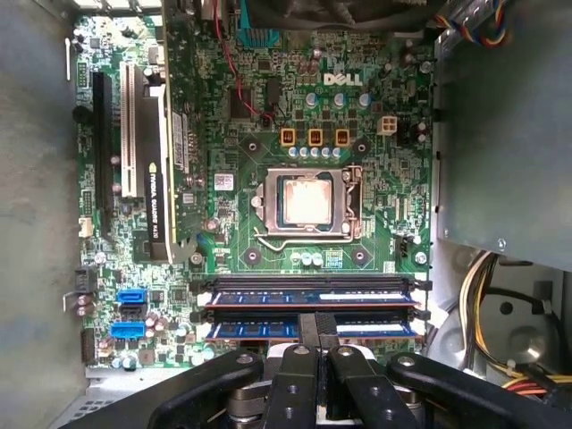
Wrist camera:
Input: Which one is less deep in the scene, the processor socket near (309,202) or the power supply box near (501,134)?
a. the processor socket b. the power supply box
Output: b.
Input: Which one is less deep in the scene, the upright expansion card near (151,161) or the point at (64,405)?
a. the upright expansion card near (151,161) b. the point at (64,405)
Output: a.
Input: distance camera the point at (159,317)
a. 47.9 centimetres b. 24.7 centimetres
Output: b.
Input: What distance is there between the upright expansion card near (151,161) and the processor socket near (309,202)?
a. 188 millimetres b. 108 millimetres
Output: b.
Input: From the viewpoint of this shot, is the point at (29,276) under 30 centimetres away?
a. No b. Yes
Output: b.
